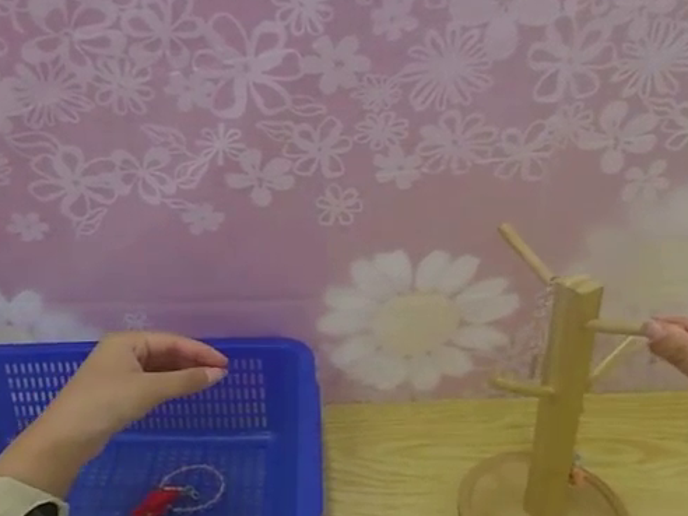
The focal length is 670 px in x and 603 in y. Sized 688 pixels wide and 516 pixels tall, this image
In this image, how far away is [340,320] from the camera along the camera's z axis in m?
0.629

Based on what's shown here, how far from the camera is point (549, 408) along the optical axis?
50.5 cm

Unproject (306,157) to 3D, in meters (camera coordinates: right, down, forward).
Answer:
(-0.030, -0.087, 0.520)

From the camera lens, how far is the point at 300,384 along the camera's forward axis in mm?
579

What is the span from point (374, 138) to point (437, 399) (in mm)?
330

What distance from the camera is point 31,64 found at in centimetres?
44.9

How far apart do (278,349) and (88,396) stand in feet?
0.700

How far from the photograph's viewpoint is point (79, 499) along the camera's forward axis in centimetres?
58.5

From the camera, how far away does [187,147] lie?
1.665 feet

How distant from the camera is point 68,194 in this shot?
528mm

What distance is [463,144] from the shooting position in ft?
1.745

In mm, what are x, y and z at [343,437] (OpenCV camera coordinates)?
(-3, 192, 673)

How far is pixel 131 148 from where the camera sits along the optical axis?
0.507 m

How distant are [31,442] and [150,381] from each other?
0.253ft

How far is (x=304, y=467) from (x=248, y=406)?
5.97 inches

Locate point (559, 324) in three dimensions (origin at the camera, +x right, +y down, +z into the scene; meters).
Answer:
(0.137, 0.046, 0.459)

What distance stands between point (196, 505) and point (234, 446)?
0.076 meters
